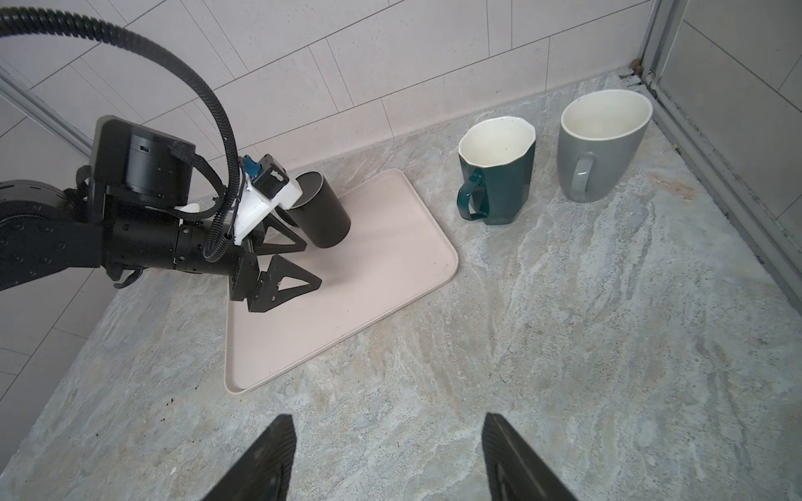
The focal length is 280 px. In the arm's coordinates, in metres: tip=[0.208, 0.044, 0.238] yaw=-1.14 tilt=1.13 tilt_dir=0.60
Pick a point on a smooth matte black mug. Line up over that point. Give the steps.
Smooth matte black mug: at (323, 212)
Where the gripper would land: (466, 469)
Error right in the image ≈ -0.161 m
Error up in the image ≈ 0.324 m
Image right, in the arm's axes = (cos(yaw), sin(yaw)) = (cos(-1.14), sin(-1.14)) = (0.418, -0.909)
Image up, in the arm's axes = (-sin(yaw), cos(yaw)) = (0.909, 0.418)
Move = error right × image right + error up × image up = -0.161 × (0.418, -0.909) + 0.324 × (0.909, 0.418) = (0.227, 0.282) m
Goal = tip + move = (0.208, 0.044) + (0.227, 0.282) = (0.435, 0.326) m
Distance to move = √(0.227² + 0.282²) = 0.362 m
Lined up before the move (within 0.02 m)? 0.362 ≥ 0.02, so no
